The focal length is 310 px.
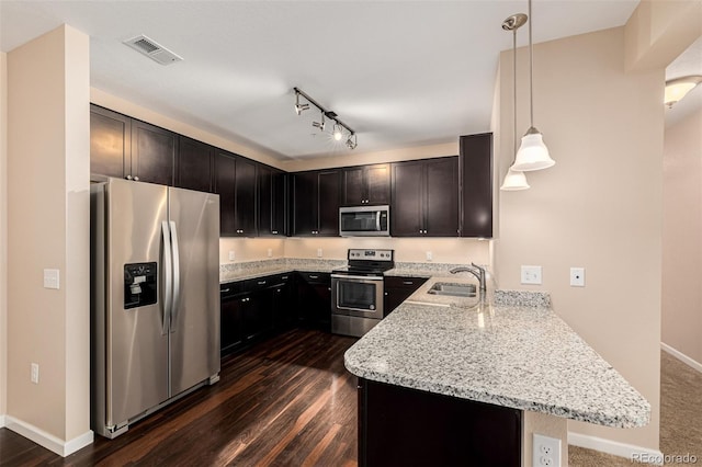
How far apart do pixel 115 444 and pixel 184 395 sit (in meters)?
0.62

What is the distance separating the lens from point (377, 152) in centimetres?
465

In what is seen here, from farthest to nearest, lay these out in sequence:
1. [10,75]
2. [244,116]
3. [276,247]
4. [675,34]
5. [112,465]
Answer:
[276,247], [244,116], [10,75], [112,465], [675,34]

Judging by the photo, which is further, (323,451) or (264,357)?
(264,357)

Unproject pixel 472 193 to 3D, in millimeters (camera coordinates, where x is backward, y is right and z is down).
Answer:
(-2543, 1001, -331)

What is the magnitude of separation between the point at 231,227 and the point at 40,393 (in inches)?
86.3

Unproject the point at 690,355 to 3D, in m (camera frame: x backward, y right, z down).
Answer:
(-3.17, 3.49, 1.26)

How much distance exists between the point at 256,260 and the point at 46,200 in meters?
2.85

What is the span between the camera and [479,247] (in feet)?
13.8

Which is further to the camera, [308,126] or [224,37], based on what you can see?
[308,126]

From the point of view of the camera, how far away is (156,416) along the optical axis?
236 cm

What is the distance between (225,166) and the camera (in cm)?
377

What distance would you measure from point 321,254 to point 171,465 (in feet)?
11.5

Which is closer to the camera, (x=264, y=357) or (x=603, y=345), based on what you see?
(x=603, y=345)

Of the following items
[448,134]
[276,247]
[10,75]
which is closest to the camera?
[10,75]

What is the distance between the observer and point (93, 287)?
213 centimetres

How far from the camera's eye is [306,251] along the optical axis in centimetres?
529

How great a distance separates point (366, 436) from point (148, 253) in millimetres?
2045

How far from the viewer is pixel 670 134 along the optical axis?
11.5 ft

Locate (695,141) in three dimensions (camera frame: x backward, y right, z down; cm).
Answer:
(-308, 346, -92)

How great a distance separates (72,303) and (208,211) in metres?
1.21

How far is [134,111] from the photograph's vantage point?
291 centimetres

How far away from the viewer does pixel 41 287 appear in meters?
2.03
